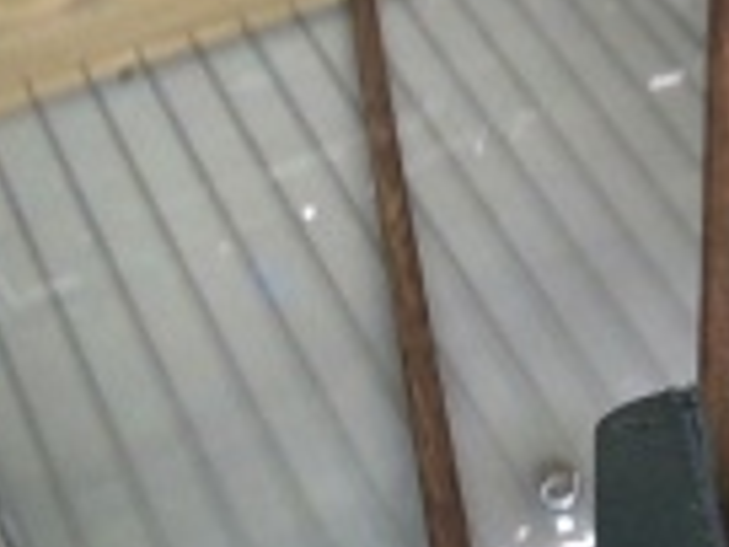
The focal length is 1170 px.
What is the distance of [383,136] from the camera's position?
0.722 feet

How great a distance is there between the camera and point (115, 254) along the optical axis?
21.1 centimetres

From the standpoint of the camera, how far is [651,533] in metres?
0.08

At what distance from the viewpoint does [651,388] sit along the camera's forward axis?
0.617 feet

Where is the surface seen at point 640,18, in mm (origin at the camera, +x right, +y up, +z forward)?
(56, 51, 236)

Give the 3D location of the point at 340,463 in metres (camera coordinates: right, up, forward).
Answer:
(-0.003, -0.030, 0.184)

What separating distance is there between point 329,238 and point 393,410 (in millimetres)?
36

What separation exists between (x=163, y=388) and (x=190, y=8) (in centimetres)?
8.1

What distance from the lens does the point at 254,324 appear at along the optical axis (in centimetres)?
20.1

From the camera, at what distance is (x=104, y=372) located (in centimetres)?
19.8

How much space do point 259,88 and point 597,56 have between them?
64 mm

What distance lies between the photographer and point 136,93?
0.23m

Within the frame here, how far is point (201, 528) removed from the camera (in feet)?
0.59

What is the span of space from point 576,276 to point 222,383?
0.202 ft

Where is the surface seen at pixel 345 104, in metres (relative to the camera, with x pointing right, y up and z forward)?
(-0.002, 0.031, 0.227)

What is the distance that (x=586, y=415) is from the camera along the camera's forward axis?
18.6 centimetres

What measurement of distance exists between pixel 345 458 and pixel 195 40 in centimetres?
9.4
